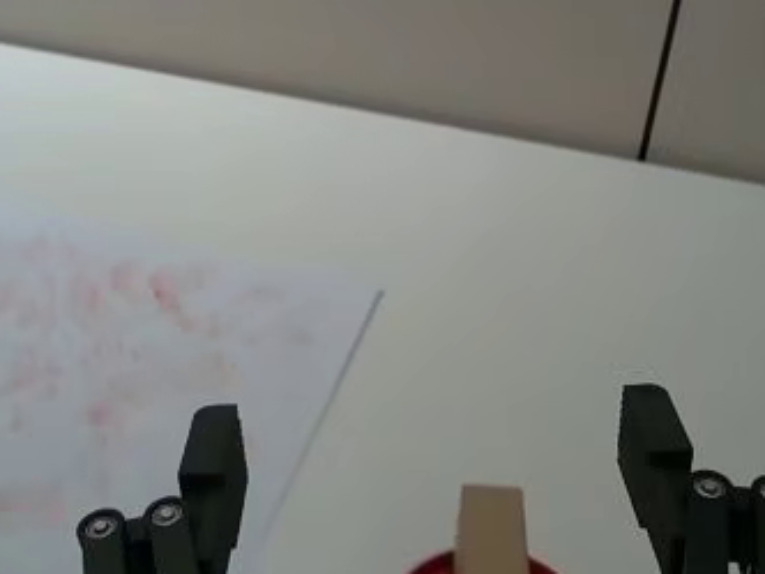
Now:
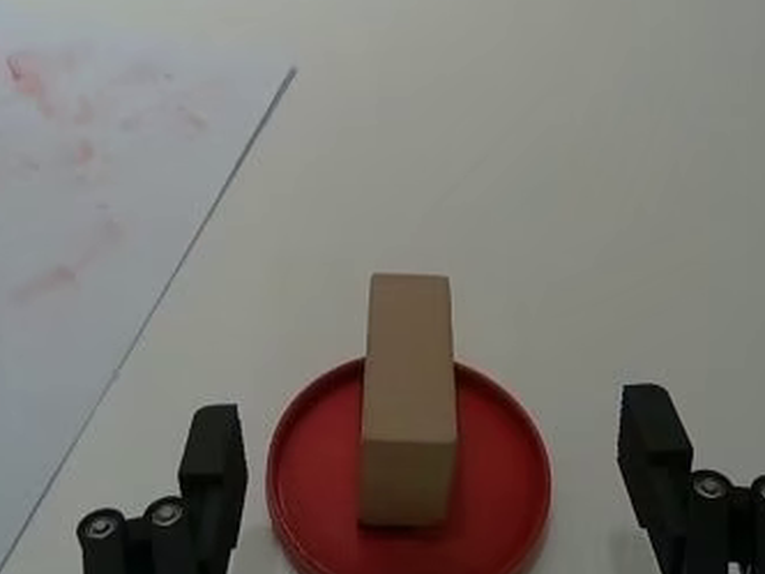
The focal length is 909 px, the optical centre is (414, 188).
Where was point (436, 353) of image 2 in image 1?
[514, 555]
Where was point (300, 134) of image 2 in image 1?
[390, 350]
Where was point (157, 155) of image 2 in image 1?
[275, 368]
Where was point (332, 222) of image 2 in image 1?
[419, 429]
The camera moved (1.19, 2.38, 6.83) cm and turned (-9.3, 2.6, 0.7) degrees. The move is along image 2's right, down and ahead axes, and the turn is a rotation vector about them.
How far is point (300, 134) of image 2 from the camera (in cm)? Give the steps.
Same point in image 1: (390, 350)
Lens distortion: small
With the camera's turn undone = (390, 350) rotated by (9.3, -2.6, -0.7) degrees = (350, 201)
Disparity in y = 201 - 134 = 67 px
Pixels from centre = 201 - 188 = 13 px
Depth = (focal length · move down - pixels from centre · move ahead) / disparity = (909 · 2.38 - 13 · 6.83) / 67 = (2163.42 - 88.79) / 67 = 2074.63 / 67 = 31.0 cm
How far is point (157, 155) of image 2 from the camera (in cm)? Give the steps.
Same point in image 1: (275, 368)
Lens distortion: small
With the camera's turn undone = (275, 368) rotated by (9.3, -2.6, -0.7) degrees = (237, 221)
Disparity in x = 237 - 157 = 80 px
Pixels from centre = 237 - 414 = -177 px
Depth = (focal length · move right - pixels from centre · move ahead) / disparity = (909 · 1.19 - (-177) · 6.83) / 80 = (1081.71 - (-1208.91)) / 80 = 2290.62 / 80 = 28.6 cm
